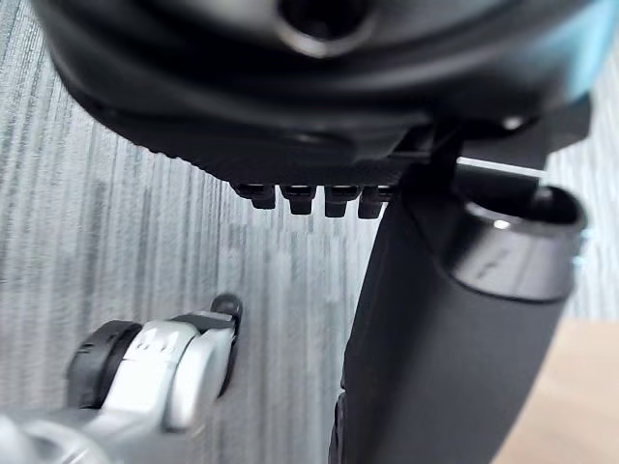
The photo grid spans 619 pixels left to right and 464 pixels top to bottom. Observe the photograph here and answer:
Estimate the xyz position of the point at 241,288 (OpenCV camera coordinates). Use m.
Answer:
(-0.172, 0.093, 0.617)

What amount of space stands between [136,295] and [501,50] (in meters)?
0.658

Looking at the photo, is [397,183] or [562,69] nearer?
[562,69]

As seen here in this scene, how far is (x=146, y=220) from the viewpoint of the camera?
0.589m

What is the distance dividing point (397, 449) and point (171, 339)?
266mm

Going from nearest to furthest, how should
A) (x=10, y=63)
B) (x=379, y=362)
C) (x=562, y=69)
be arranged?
(x=562, y=69) → (x=379, y=362) → (x=10, y=63)

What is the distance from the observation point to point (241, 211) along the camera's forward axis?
0.647m

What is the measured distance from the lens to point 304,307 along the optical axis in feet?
2.127

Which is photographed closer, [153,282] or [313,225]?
[153,282]

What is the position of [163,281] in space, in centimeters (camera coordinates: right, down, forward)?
(-31.5, 7.3, 57.7)

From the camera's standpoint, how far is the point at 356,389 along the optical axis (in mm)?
71

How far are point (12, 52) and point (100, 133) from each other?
0.243 m

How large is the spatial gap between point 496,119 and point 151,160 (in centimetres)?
70.5

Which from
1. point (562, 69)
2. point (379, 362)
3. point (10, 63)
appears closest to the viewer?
point (562, 69)

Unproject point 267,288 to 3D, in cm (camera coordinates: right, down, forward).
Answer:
(-11.9, 9.5, 63.2)

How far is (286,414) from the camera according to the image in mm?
607

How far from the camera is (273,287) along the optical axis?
63.6 cm

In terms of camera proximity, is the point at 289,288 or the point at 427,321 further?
the point at 289,288

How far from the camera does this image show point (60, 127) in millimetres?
577

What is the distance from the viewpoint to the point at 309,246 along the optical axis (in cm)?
67.4

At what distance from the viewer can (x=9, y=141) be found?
54.7 centimetres

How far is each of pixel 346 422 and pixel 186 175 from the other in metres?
0.659

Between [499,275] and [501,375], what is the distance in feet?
0.066
